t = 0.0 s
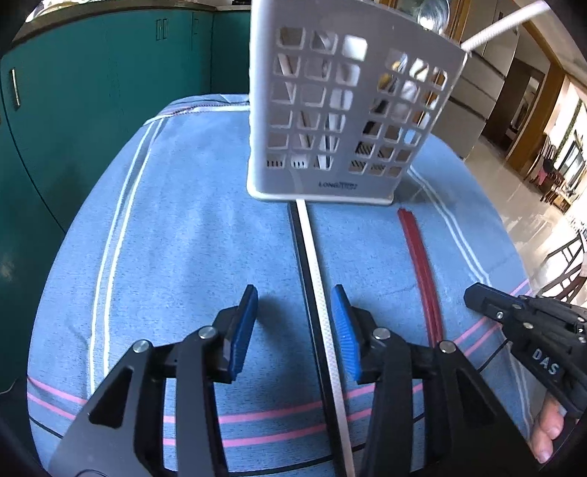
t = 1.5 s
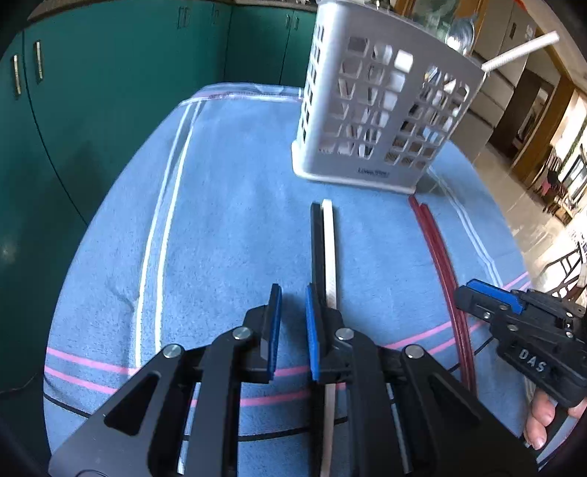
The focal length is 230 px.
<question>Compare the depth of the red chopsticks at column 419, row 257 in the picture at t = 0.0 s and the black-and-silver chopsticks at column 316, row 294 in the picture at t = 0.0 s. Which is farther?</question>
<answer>red chopsticks</answer>
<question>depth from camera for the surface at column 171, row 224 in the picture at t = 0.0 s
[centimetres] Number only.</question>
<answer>14.7</answer>
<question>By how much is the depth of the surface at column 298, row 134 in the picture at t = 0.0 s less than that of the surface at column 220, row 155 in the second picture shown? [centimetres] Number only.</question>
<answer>5.7</answer>
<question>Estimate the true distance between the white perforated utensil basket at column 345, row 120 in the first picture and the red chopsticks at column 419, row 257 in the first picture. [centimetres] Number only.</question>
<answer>12.1</answer>
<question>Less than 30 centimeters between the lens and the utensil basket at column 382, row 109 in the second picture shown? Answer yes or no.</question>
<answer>yes</answer>
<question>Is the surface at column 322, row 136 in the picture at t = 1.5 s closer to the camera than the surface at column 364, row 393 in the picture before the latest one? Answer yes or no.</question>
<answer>no</answer>
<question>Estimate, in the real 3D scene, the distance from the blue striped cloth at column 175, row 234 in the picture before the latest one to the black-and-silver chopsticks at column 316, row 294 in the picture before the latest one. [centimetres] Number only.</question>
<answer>10.2</answer>
